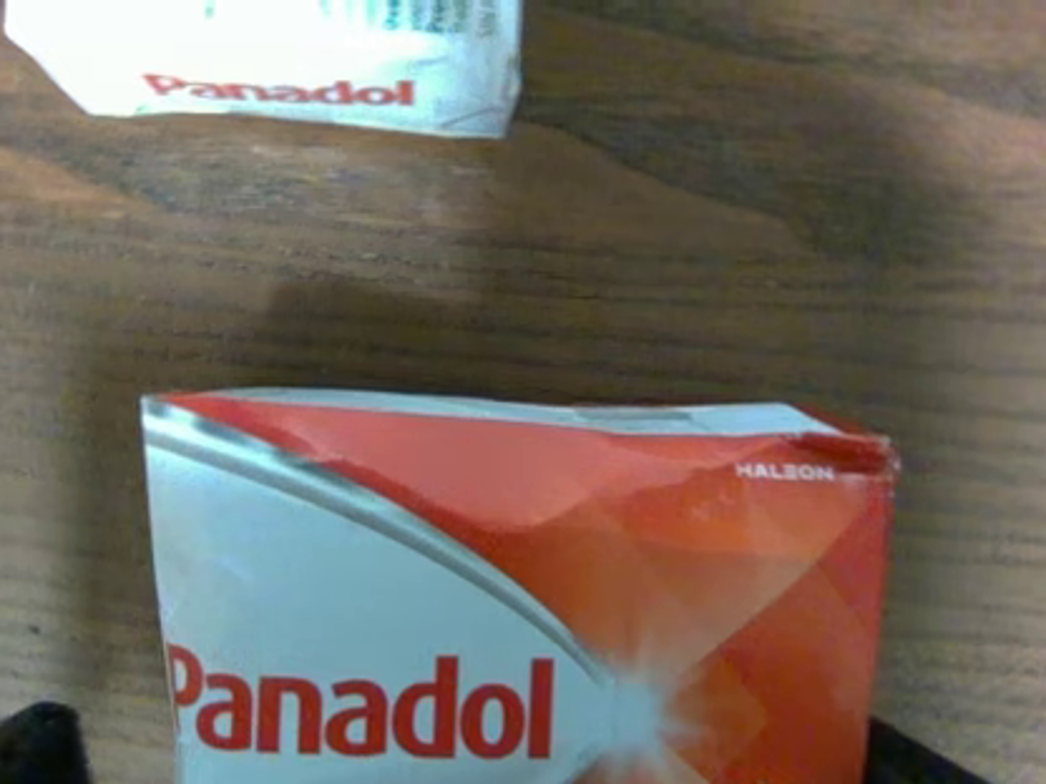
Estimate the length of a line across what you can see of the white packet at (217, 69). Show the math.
Real size ≈ 4.9 cm
Edge pixels: (44, 69), (521, 69)
Size in the image = 521 - 44 = 477 px
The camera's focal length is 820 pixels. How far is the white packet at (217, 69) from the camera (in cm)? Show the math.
Depth = focal length · real size / size in the image = 820 · 4.9 / 477 = 8.4 cm
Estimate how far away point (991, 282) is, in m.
0.10
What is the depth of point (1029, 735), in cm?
10.4
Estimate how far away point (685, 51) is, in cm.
10.1
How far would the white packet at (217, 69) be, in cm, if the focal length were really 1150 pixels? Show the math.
Depth = focal length · real size / size in the image = 1150 · 4.9 / 477 = 11.8 cm
